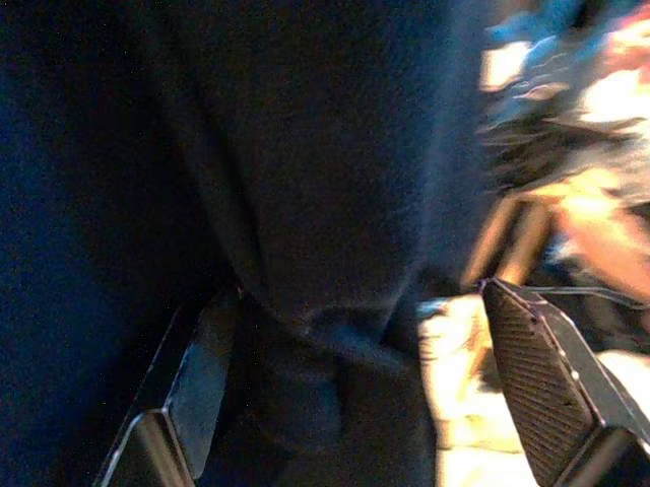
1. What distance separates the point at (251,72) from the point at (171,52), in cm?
1.3 centimeters
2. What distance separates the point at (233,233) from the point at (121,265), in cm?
2.3 centimeters
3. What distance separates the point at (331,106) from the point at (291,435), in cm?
9.4 centimeters
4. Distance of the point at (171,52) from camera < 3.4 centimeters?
No
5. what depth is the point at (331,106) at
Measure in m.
0.060 meters
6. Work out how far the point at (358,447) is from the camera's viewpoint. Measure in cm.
12.4 centimeters
